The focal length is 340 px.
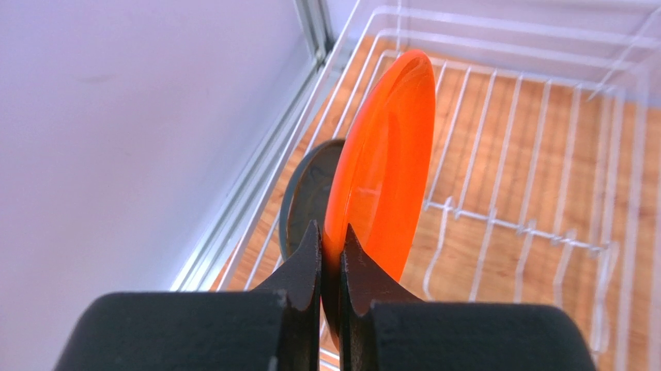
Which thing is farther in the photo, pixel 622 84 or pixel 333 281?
pixel 622 84

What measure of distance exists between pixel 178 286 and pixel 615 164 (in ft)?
1.712

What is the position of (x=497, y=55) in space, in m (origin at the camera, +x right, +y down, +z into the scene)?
(0.210, -0.164, 0.417)

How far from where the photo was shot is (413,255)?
35.2 cm

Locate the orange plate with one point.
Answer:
[385, 158]

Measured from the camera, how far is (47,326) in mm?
294

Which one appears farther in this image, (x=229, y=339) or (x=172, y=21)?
(x=172, y=21)

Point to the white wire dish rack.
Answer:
(535, 185)

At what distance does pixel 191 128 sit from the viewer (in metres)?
0.368

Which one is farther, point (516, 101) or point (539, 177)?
point (516, 101)

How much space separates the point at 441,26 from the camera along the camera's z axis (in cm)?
42.4

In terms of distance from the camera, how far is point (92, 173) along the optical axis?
0.286 metres

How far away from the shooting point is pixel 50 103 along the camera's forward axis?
0.793ft

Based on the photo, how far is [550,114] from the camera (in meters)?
0.393

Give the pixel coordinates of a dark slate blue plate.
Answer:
[306, 197]

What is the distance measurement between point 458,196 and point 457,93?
143 mm

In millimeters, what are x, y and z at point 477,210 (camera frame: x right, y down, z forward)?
(160, 28, 361)

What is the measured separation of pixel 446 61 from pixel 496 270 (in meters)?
0.274

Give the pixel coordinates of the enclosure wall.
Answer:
(139, 115)

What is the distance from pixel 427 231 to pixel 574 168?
6.98 inches

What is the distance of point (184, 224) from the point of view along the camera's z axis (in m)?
0.410
